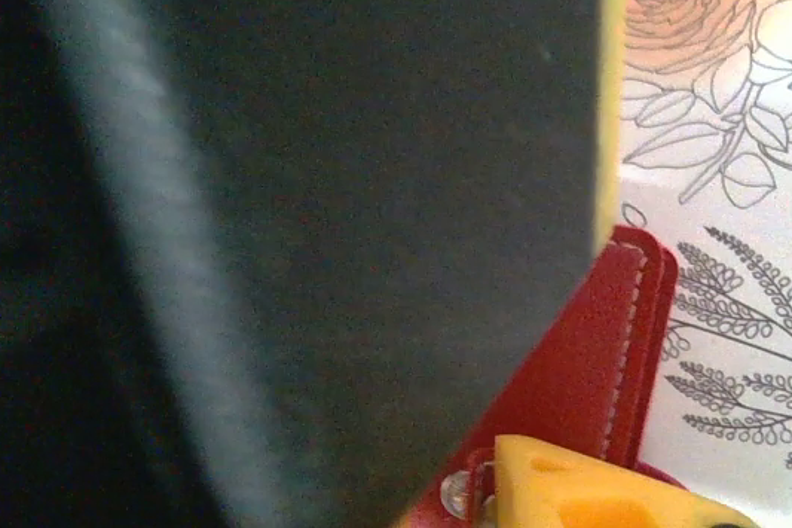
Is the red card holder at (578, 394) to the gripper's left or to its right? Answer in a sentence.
The lateral correction needed for the red card holder at (578, 394) is to the right.
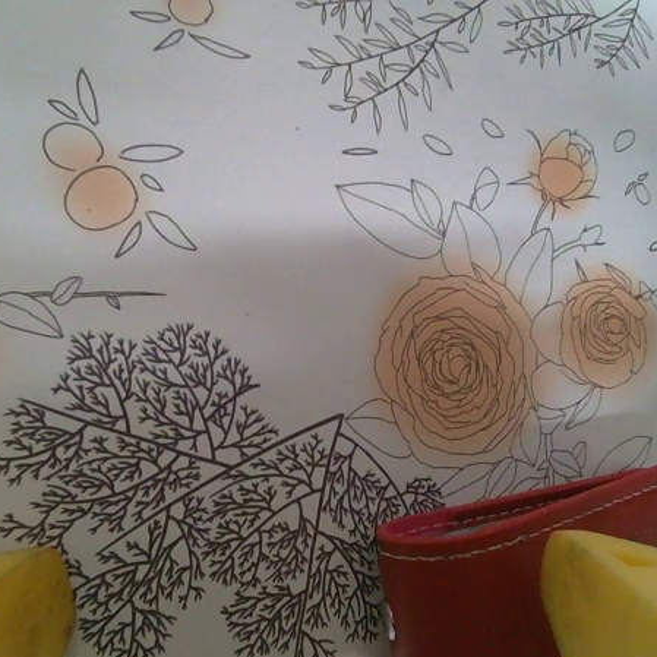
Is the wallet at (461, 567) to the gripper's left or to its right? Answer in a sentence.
The lateral correction needed for the wallet at (461, 567) is to the right.
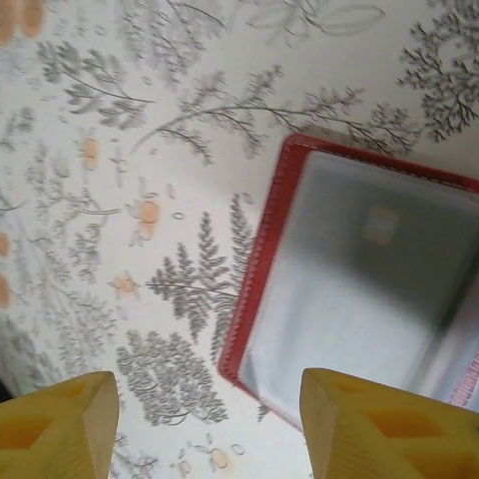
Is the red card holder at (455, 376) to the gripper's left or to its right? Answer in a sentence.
The lateral correction needed for the red card holder at (455, 376) is to the right.
